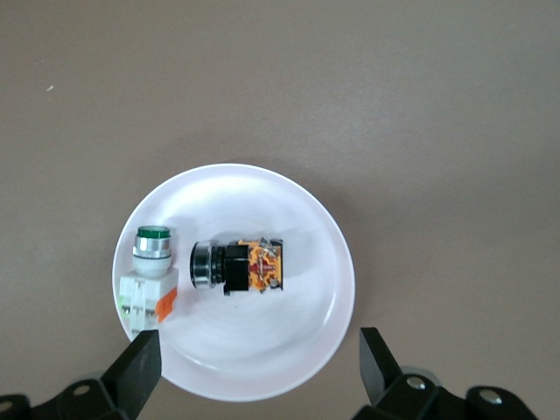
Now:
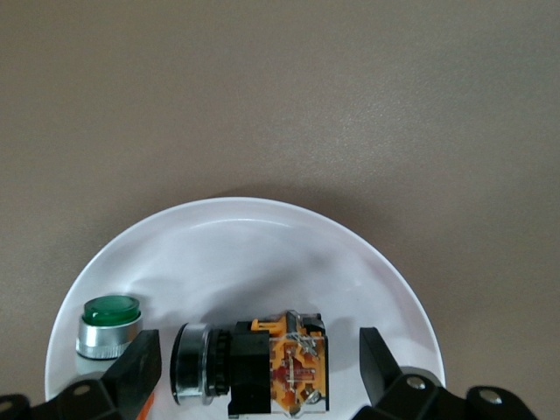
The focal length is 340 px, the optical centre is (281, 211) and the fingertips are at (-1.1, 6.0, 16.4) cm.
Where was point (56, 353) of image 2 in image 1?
[120, 255]
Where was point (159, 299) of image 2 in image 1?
[181, 229]
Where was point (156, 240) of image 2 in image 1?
[179, 191]
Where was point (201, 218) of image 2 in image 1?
[208, 177]
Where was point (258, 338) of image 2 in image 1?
[241, 250]
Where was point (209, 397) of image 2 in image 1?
[213, 283]
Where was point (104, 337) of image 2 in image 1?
[150, 245]
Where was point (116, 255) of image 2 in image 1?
[156, 199]
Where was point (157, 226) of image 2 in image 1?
[180, 182]
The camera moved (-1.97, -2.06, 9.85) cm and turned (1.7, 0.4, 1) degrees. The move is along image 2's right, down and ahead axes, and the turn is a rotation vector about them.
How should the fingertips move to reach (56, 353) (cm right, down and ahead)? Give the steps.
Match in image 1: (120, 255)
Lens distortion: small
Corrected for the turn = (120, 255) rotated by (-1.7, -0.4, -1) degrees = (117, 268)
Parallax in y = 268 − 353 = -85 px
Pixels from centre = 268 − 211 = 57 px
Depth = (focal length × move down − pixels from centre × move ahead) / parallax = (340 × (-2.06) − 57 × 9.85) / (-85) = (-700.4 − 561.45) / (-85) = -1261.85 / (-85) = 14.8 cm
Right of the camera ≈ -10.0 cm
Down from the camera ≈ 6.3 cm
From the fingertips = (right, down, depth) − fingertips = (-10.0, 6.3, 14.8) − (-1.1, 6.0, 16.4) = (-8.9, 0.3, -1.6) cm
Is that point where the fingertips would close? no
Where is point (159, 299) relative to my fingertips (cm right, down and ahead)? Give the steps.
Match in image 1: (181, 229)
Lens distortion: small
Corrected for the turn = (181, 229) rotated by (-1.7, -0.4, -1) degrees = (179, 241)
Parallax in y = 241 − 299 = -58 px
Pixels from centre = 241 − 211 = 30 px
Depth = (focal length × move down − pixels from centre × move ahead) / parallax = (340 × (-2.06) − 30 × 9.85) / (-58) = (-700.4 − 295.5) / (-58) = -995.9 / (-58) = 17.2 cm
Right of the camera = (x − centre x) × depth / focal length = (159 − 281) × 17.2 / 340 = -6.2 cm
Down from the camera = (y − centre y) × depth / focal length = (299 − 211) × 17.2 / 340 = 4.5 cm
From the fingertips = (right, down, depth) − fingertips = (-6.2, 4.5, 17.2) − (-1.1, 6.0, 16.4) = (-5.1, -1.5, 0.8) cm
Is that point where the fingertips would close? no
